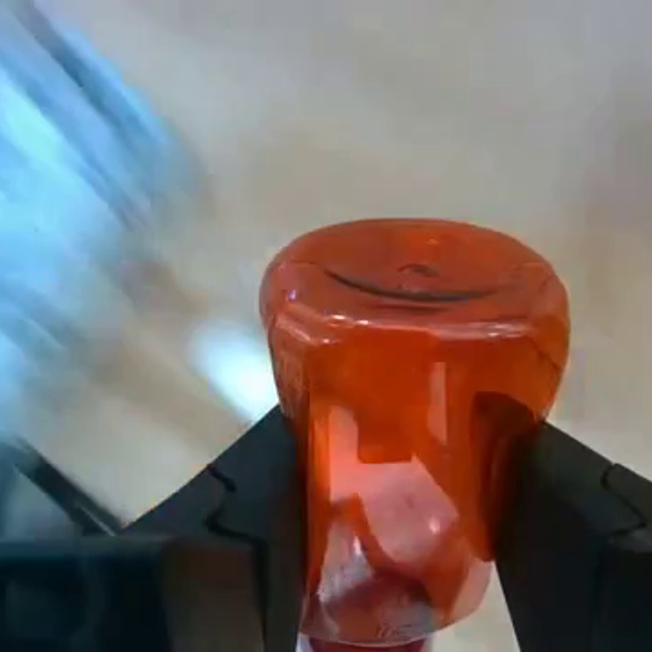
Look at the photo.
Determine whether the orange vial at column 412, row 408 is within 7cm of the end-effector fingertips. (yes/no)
Yes
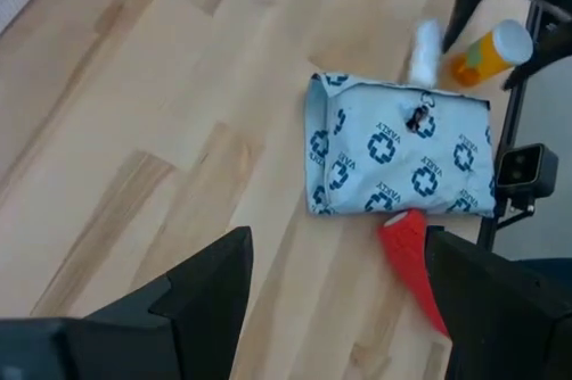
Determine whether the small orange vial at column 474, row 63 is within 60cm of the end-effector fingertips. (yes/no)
Yes
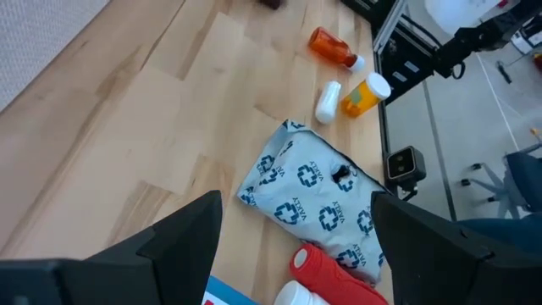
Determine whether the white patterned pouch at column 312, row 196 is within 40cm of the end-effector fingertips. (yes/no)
Yes
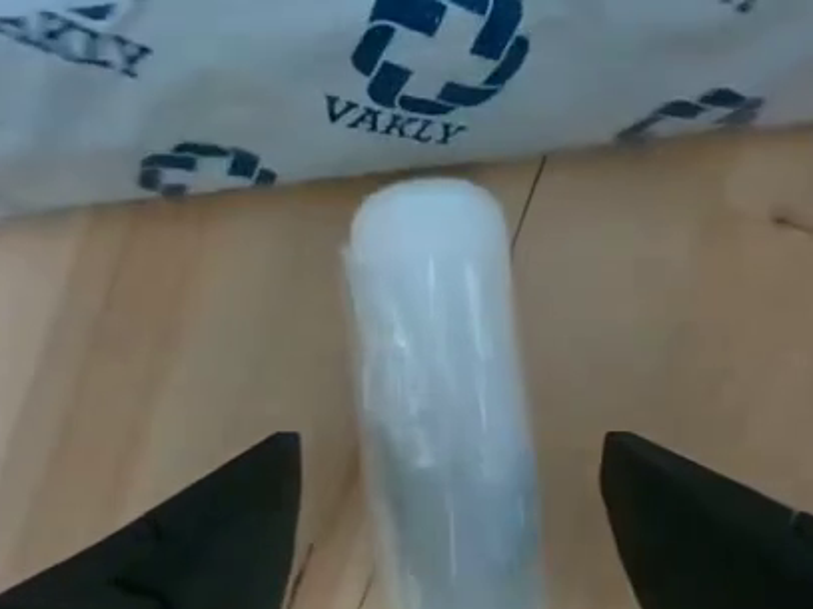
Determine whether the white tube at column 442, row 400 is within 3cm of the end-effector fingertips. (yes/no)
Yes
